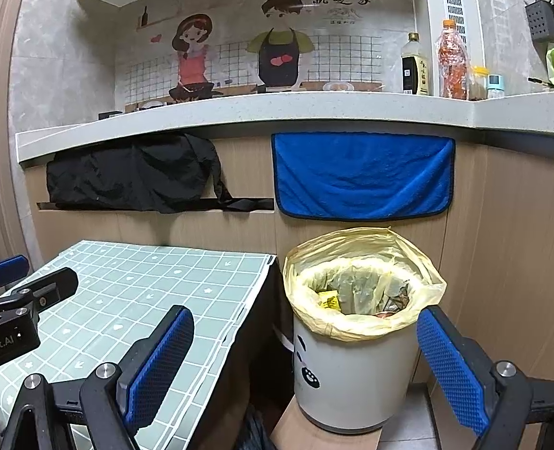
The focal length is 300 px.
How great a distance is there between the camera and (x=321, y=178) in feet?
1.836

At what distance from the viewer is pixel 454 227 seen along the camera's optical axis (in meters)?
0.538

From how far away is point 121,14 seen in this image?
1057 mm

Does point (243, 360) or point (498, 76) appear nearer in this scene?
point (243, 360)

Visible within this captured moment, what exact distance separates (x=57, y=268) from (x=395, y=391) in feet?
2.614

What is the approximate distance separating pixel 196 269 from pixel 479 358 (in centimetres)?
56.3

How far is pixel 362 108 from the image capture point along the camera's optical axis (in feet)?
1.607

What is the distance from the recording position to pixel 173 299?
479mm

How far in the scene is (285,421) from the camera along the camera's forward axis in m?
0.517

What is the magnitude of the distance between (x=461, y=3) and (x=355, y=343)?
107.1 centimetres

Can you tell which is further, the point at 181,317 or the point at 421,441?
the point at 421,441

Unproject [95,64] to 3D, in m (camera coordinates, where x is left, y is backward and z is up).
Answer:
(0.859, -1.026, 0.727)

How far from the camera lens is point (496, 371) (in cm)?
6.2

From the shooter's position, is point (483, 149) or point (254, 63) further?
point (254, 63)

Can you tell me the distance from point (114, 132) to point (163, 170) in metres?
0.167

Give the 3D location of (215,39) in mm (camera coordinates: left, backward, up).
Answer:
(272, -1035, 769)

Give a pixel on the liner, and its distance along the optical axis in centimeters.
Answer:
(427,283), 46.2 centimeters

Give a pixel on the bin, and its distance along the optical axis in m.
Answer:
(355, 384), 0.407 m

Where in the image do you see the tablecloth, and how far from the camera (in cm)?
[125,293], 49.8 cm

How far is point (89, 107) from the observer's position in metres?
1.058
